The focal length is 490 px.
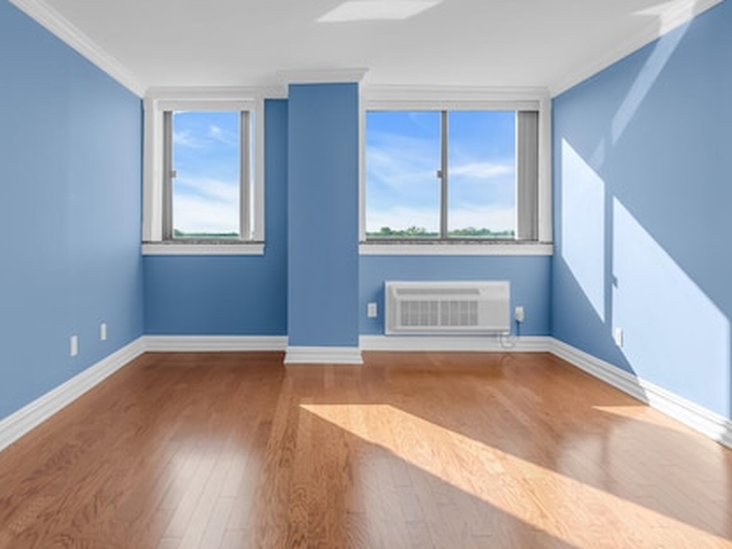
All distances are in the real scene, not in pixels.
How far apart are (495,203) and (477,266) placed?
691 millimetres

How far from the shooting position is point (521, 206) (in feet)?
16.4

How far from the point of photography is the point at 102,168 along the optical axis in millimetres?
3631

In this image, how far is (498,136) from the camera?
16.3ft

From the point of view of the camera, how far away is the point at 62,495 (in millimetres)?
2077

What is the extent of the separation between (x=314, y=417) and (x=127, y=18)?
279cm

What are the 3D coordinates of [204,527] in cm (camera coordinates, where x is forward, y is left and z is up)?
(192, 62, -96)

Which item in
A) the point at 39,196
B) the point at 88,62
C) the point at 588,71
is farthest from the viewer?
the point at 588,71

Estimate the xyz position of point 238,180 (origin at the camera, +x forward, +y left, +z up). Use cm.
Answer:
(472, 127, 94)

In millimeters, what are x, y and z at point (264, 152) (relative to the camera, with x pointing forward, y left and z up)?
(4596, 982, 1185)

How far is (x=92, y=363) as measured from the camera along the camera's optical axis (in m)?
3.54

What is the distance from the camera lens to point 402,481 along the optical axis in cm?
235

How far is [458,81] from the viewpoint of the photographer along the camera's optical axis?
4.51m

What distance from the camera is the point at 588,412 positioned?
3.37m

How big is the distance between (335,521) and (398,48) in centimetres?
311

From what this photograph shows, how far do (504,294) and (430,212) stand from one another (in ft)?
3.42

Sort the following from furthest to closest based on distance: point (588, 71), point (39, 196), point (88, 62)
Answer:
1. point (588, 71)
2. point (88, 62)
3. point (39, 196)

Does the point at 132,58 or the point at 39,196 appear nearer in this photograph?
the point at 39,196

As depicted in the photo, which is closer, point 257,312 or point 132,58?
point 132,58

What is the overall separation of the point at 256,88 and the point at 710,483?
167 inches

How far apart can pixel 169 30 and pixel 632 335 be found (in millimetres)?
3860

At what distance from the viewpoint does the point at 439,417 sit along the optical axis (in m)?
3.17

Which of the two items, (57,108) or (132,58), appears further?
(132,58)
